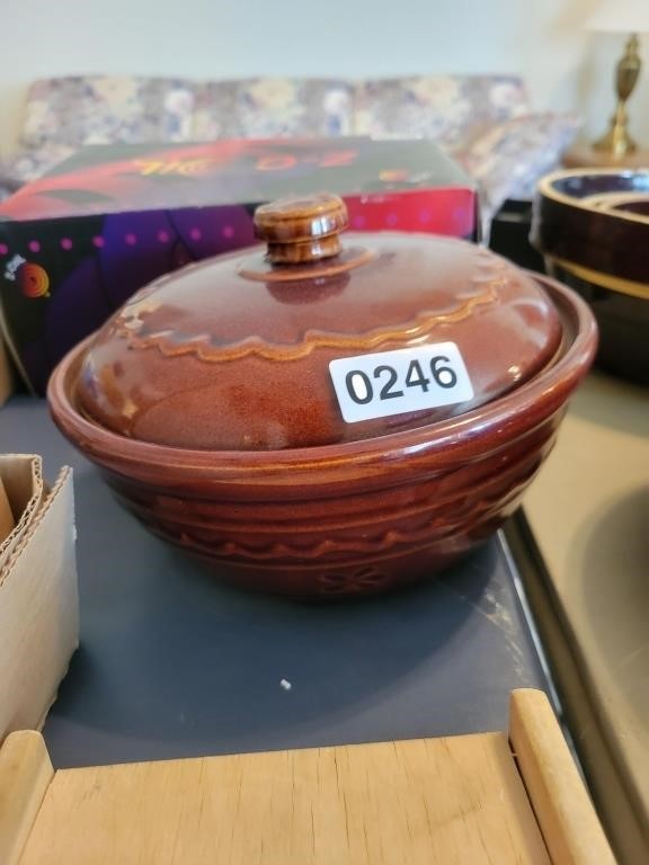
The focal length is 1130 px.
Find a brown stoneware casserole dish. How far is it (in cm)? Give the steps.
Position in the image: (328, 402)
Endpoints: (62, 429), (585, 371)
Size in the image = √((585 − 62)² + (429 − 371)²) = 526 px
True size ≈ 21.0 cm
Depth = focal length × true size ÷ size in the image = 1130 × 21.0 ÷ 526 = 45.1 cm
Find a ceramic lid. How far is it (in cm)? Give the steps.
Position in the image: (317, 337)
Endpoints: (80, 374), (550, 306)
Size in the image = √((550 − 80)² + (374 − 306)²) = 475 px
True size ≈ 19.3 cm
Depth = focal length × true size ÷ size in the image = 1130 × 19.3 ÷ 475 = 45.9 cm
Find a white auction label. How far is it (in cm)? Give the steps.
Position in the image: (400, 381)
Endpoints: (335, 389), (468, 373)
Size in the image = √((468 − 335)² + (389 − 373)²) = 134 px
True size ≈ 5.2 cm
Depth = focal length × true size ÷ size in the image = 1130 × 5.2 ÷ 134 = 43.9 cm
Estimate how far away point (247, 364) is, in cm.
44.6
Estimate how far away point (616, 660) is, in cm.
46.8
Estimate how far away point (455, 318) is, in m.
0.459
